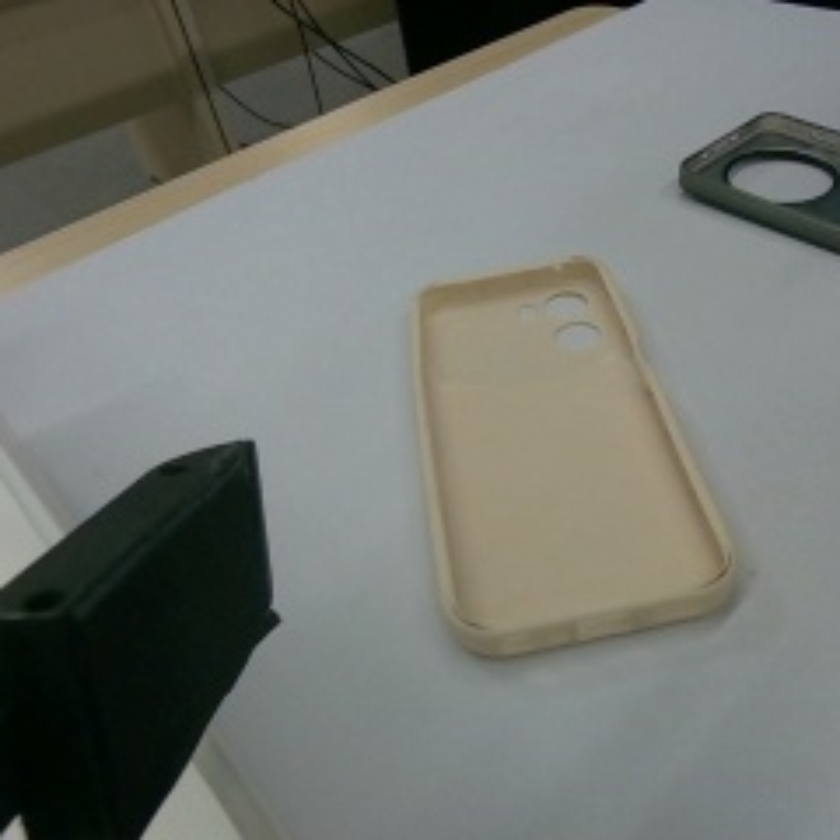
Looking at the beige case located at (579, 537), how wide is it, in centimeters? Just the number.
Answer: 8.3
